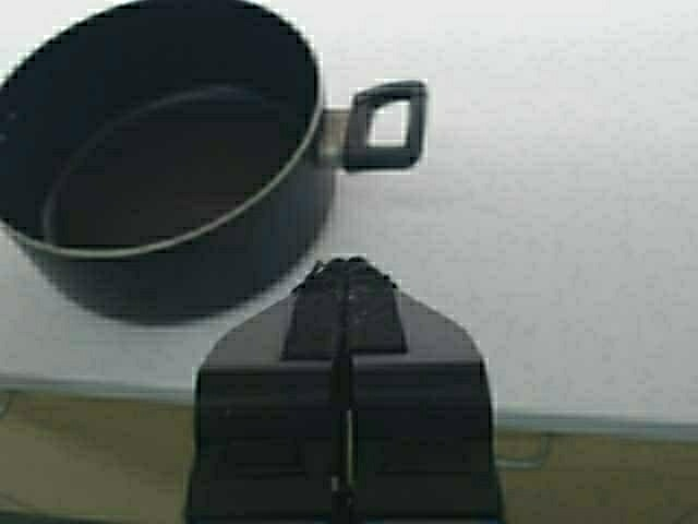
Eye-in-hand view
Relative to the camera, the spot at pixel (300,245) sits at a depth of 44.0cm.
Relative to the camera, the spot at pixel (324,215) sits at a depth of 46.8cm.
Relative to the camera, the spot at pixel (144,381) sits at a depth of 41.7cm.
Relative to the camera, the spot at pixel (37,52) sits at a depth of 47.6cm.
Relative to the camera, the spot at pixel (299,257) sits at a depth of 44.8cm.
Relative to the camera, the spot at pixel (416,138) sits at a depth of 43.9cm.
